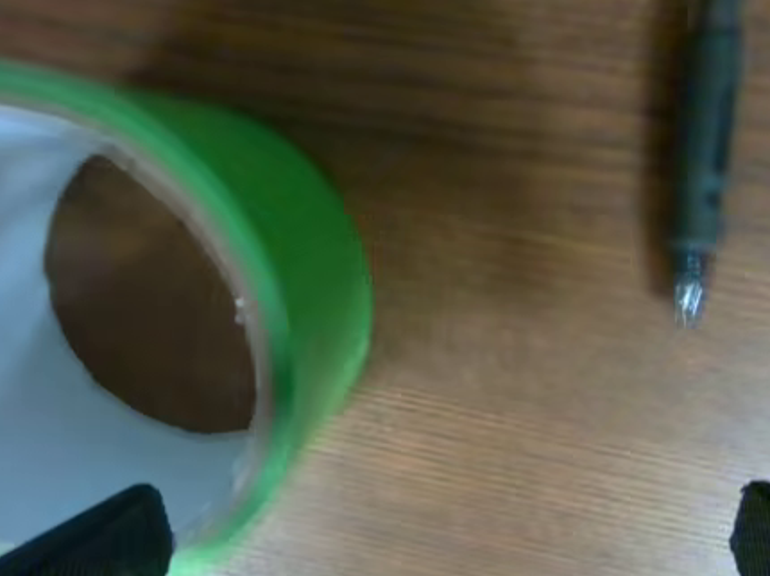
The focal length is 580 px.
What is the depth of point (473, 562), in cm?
15.6
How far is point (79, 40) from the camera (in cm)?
13.4
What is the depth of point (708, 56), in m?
0.117
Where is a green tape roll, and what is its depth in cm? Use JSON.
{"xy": [25, 117], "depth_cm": 8.8}
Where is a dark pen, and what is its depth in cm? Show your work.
Position in the image: (715, 27)
Endpoints: (681, 152), (729, 158)
Apparent size = √((729 - 681)² + (158 - 152)²) = 48 px
Real size ≈ 1.0 cm
Depth = focal length × real size / apparent size = 580 × 1.0 / 48 = 12.1 cm
